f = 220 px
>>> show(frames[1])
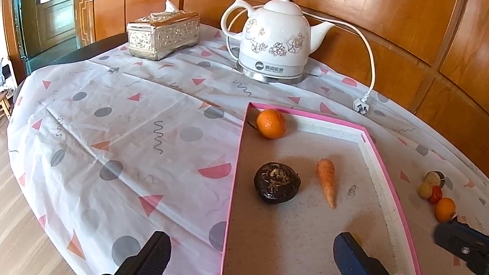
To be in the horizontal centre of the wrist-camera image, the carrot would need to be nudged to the left.
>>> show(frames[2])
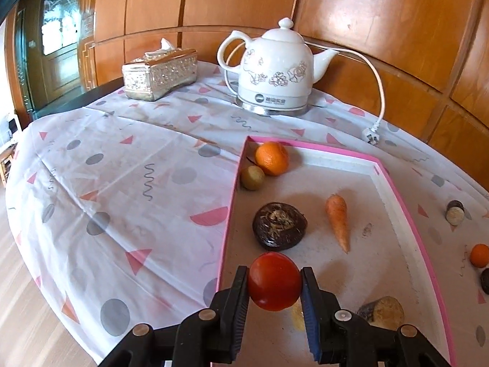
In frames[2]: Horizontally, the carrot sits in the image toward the right.
